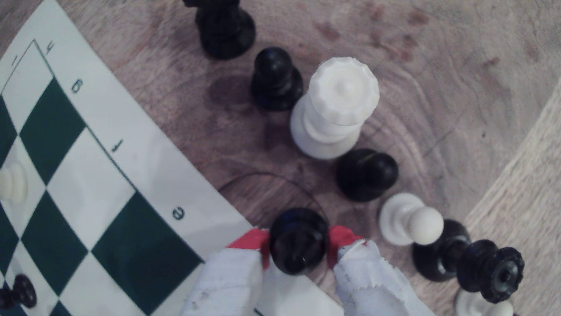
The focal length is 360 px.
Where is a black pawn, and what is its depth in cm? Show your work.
Pixel: (299, 244)
Edges: (270, 241), (328, 241)
Size in pixels = 328 - 270 = 58 px
True size: about 1.8 cm
Distance = focal length * true size / size in pixels = 360 * 1.8 / 58 = 11.2 cm
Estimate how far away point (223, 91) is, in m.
0.130
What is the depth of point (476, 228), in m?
0.127
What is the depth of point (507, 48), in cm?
13.3
